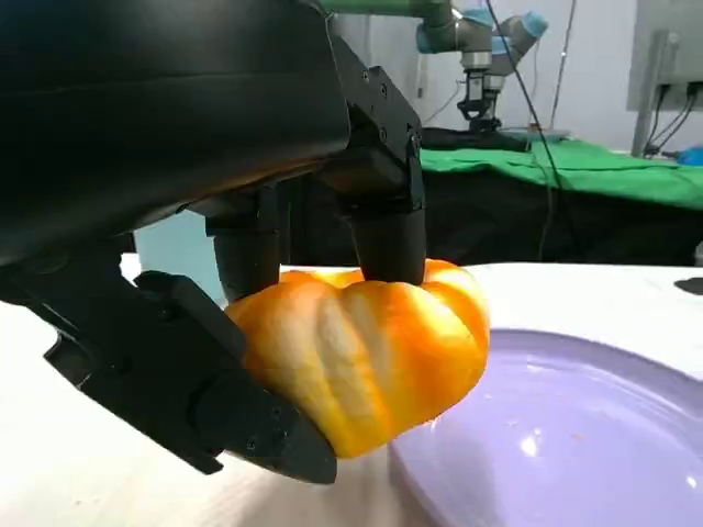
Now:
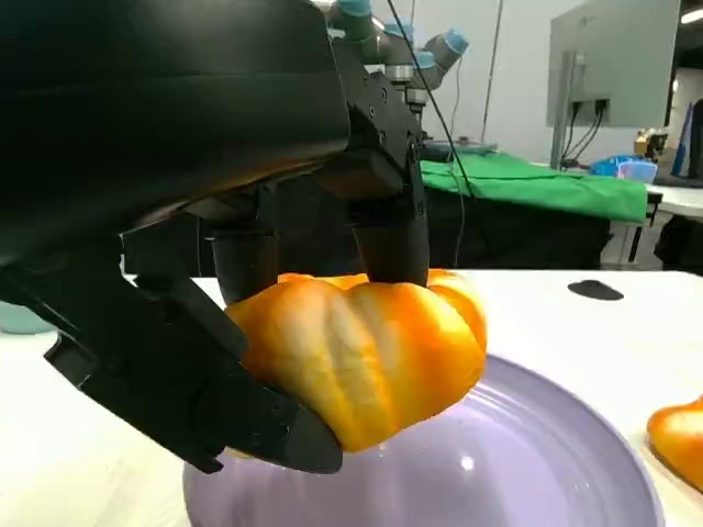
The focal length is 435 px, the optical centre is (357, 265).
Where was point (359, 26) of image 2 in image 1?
[438, 14]
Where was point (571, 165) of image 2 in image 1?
[655, 152]
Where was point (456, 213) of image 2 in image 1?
[537, 205]
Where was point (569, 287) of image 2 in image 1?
[676, 284]
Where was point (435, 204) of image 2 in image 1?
[519, 197]
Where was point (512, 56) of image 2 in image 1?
[588, 37]
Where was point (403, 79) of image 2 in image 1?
[481, 66]
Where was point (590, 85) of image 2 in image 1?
[682, 66]
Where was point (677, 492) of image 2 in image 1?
out of view
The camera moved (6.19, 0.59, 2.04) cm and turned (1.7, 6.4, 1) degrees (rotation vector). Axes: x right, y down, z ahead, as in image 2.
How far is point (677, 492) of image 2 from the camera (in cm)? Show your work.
In image 1: out of view, so can't triangulate
Depth by eye ~ 21.3 cm
